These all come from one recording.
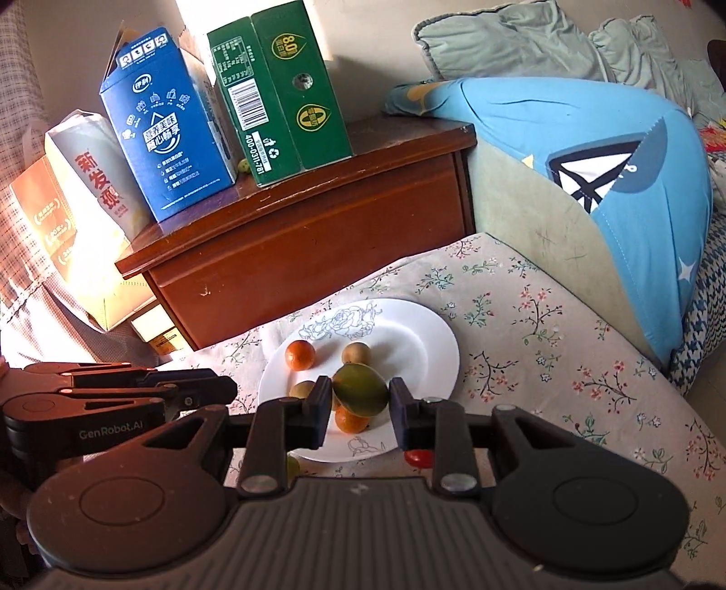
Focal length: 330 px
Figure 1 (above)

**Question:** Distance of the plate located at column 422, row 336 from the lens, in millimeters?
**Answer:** 336

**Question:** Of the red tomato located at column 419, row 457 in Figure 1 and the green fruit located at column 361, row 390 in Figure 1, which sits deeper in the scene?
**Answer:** red tomato

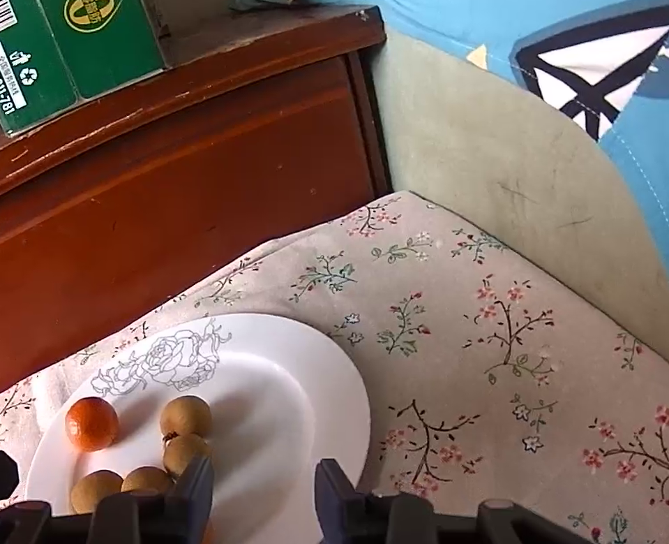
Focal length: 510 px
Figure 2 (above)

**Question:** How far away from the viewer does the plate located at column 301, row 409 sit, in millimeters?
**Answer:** 272

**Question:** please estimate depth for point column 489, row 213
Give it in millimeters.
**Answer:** 352

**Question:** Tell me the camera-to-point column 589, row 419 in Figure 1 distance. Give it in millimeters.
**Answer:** 209

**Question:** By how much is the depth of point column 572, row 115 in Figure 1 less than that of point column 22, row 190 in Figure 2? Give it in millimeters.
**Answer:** 98

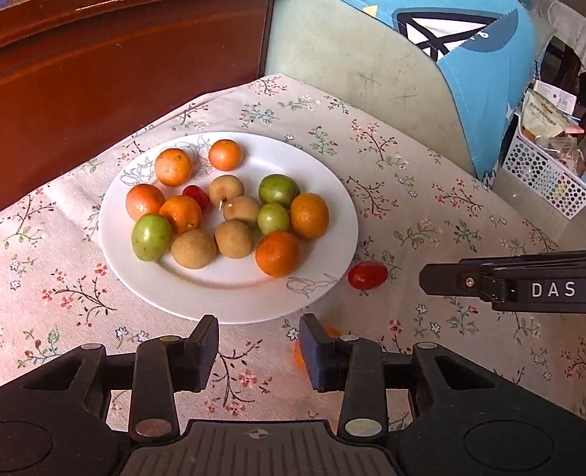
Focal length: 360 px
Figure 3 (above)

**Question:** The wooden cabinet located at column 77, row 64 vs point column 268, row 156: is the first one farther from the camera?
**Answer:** nope

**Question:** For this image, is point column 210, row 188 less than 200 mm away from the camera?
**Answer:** nope

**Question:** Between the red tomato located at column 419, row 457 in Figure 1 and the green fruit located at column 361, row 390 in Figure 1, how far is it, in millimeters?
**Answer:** 125

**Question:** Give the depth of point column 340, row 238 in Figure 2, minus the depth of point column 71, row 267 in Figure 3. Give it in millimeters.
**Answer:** 178

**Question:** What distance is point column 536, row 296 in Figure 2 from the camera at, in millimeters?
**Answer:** 295

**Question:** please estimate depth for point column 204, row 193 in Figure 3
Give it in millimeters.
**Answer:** 274

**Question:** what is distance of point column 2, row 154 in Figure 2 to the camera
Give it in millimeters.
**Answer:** 279

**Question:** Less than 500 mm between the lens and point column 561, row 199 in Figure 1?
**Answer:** yep

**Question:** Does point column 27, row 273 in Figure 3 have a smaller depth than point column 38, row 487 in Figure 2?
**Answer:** yep

